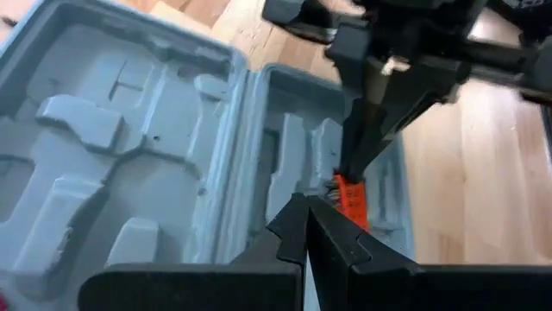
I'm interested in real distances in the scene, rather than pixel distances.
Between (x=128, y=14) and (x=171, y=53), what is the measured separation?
0.036 m

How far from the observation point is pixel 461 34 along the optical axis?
0.460 ft

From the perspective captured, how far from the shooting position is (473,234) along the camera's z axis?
0.245 meters

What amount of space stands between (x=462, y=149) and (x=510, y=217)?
0.258ft

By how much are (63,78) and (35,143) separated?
45mm

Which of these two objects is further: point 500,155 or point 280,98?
point 500,155

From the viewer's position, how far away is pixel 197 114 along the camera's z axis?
191 mm

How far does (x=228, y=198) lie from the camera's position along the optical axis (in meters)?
0.165

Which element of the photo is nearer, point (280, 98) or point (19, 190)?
point (19, 190)

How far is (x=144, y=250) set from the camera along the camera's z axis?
5.76 inches

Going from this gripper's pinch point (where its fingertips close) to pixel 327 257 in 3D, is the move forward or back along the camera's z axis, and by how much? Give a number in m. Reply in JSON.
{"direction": "back", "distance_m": 0.036}

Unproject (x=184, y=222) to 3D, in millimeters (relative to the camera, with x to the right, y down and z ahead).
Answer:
(-55, 38, 164)

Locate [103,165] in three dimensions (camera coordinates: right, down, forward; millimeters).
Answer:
(-100, 4, 159)

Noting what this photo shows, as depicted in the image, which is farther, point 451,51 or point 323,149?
point 323,149

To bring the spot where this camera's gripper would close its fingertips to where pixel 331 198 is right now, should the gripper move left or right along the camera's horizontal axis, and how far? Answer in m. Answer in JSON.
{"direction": "right", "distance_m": 0.027}

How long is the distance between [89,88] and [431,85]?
20.4 cm

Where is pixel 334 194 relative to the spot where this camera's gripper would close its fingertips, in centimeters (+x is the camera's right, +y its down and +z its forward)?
(2.9, 0.7, 8.7)

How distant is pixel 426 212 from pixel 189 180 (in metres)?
0.193

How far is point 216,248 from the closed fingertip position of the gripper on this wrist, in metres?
0.067

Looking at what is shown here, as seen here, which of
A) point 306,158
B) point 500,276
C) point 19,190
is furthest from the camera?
point 306,158

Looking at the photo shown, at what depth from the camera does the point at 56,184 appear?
14.5cm

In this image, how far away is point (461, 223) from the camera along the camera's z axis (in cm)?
24.4

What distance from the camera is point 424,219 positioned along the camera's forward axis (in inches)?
9.09

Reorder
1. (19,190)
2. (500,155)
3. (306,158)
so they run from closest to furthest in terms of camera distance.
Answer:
(19,190) < (306,158) < (500,155)

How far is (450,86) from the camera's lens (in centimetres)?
14.9

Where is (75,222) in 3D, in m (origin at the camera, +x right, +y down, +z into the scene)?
(-0.104, 0.033, 0.142)

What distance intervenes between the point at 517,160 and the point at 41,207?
0.425 meters
